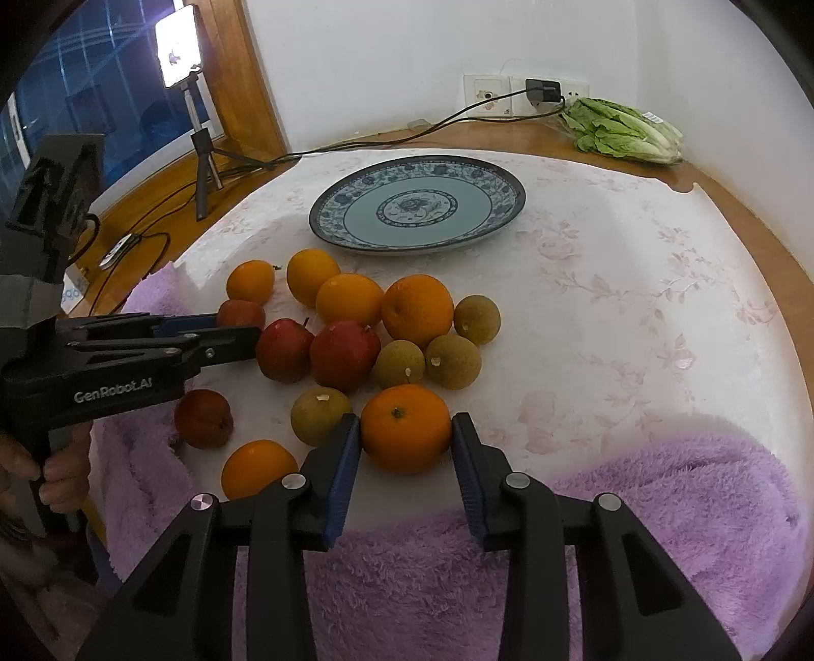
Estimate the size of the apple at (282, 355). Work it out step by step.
Physical size ≈ 3.2 cm
Endpoints: (279, 382), (288, 318)
Size in pixels = √((288 − 279)² + (382 − 318)²) = 65 px
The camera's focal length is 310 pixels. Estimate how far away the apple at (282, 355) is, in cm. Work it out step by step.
Distance from the camera = focal length × physical size / size in pixels = 310 × 3.2 / 65 = 15.3 cm
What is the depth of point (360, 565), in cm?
7.8
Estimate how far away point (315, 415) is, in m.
0.12
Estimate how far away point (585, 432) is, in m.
0.12
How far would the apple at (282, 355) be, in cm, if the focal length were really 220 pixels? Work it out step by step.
Distance from the camera = focal length × physical size / size in pixels = 220 × 3.2 / 65 = 10.8 cm
